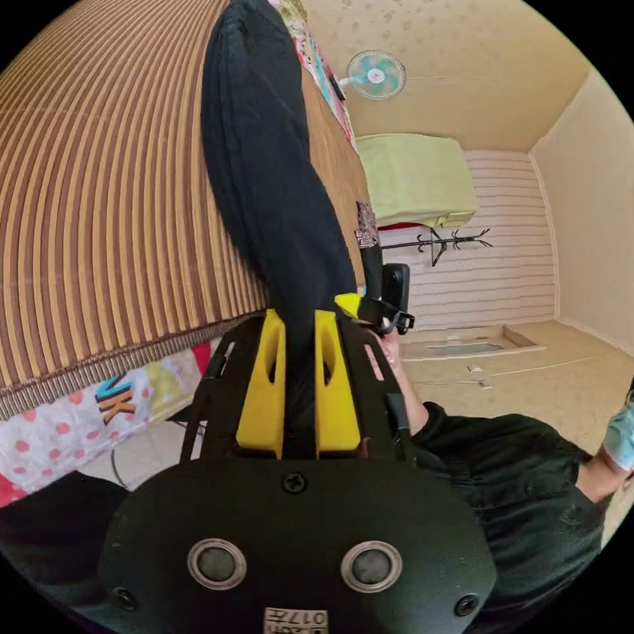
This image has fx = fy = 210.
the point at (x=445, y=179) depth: 1.7m.
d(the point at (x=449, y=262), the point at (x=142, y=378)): 2.7m.
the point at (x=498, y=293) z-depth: 2.0m.
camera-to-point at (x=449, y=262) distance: 2.2m.
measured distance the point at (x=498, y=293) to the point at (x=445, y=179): 1.5m.
